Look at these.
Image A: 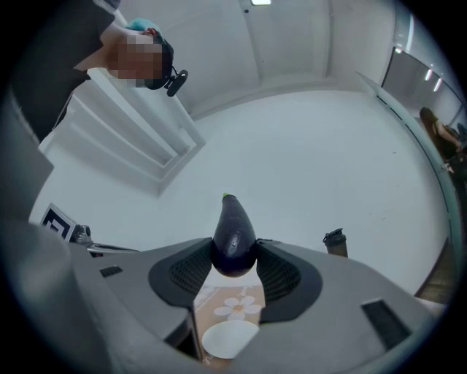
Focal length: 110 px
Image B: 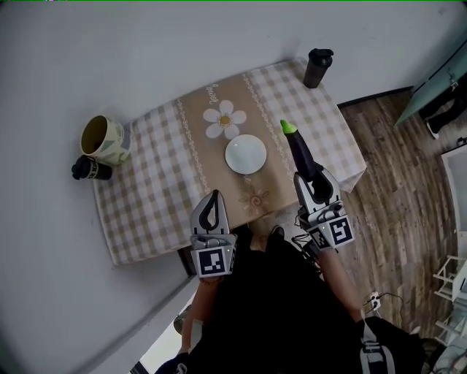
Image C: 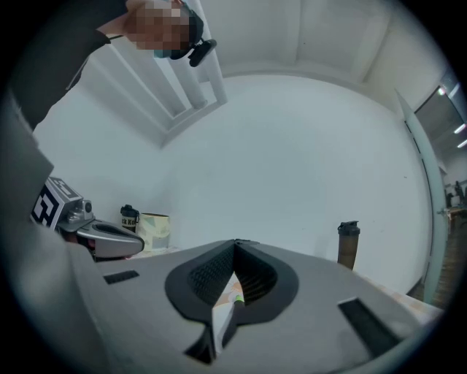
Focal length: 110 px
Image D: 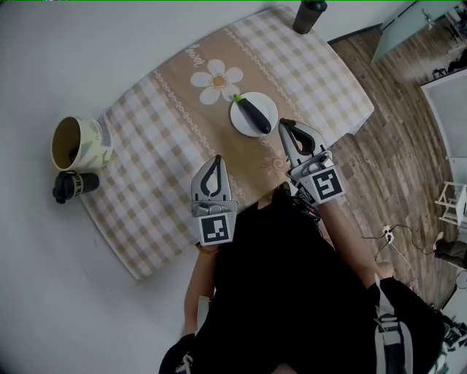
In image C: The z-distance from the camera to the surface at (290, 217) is 511 mm.
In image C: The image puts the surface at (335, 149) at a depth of 553 mm.
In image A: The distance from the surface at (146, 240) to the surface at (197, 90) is 2083 mm.
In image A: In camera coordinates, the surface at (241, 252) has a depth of 90 mm.
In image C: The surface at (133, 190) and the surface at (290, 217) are 994 mm apart.
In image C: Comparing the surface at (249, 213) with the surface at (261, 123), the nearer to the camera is the surface at (249, 213).
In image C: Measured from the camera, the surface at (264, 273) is 63 mm away.
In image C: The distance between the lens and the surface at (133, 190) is 611 mm.
